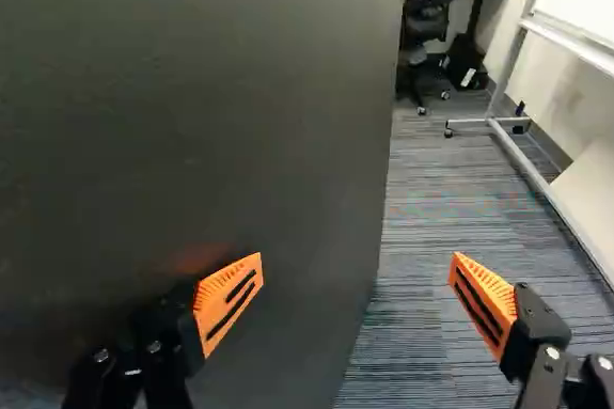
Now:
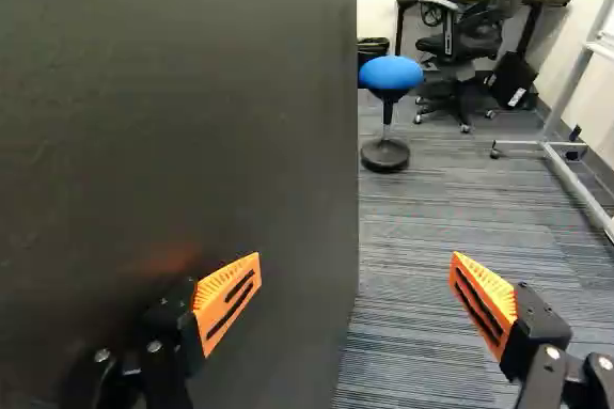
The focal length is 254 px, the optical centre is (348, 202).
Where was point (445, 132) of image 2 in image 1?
[403, 115]
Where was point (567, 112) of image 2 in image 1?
[510, 89]
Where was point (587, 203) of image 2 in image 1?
[529, 172]
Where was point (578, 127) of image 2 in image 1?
[522, 102]
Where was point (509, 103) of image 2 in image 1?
[462, 83]
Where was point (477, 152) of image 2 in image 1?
[433, 132]
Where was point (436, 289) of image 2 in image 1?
[396, 264]
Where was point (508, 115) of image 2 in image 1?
[460, 95]
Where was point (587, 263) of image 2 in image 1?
[531, 226]
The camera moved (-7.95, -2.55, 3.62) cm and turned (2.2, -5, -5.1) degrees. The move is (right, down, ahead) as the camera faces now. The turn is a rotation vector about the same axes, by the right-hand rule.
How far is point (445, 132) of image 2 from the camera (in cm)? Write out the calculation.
Match in image 1: (403, 115)
Lens distortion: small
With the camera's turn undone = (403, 115) rotated by (-2.2, 5, 5.1) degrees = (433, 130)
Shift in x = 433 - 445 = -12 px
Pixels from centre = 433 - 348 = 85 px
Depth = (focal length · move right - pixels from centre · move ahead) / shift = (254 · (-7.95) - 85 · 3.62) / (-12) = (-2019.3 - 307.7) / (-12) = -2327 / (-12) = 193.9 cm
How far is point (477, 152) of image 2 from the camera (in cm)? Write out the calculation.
Match in image 1: (433, 132)
Lens distortion: small
With the camera's turn undone = (433, 132) rotated by (-2.2, 5, 5.1) degrees = (463, 149)
Shift in x = 463 - 477 = -14 px
Pixels from centre = 463 - 348 = 115 px
Depth = (focal length · move right - pixels from centre · move ahead) / shift = (254 · (-7.95) - 115 · 3.62) / (-14) = (-2019.3 - 416.3) / (-14) = -2435.6 / (-14) = 174.0 cm
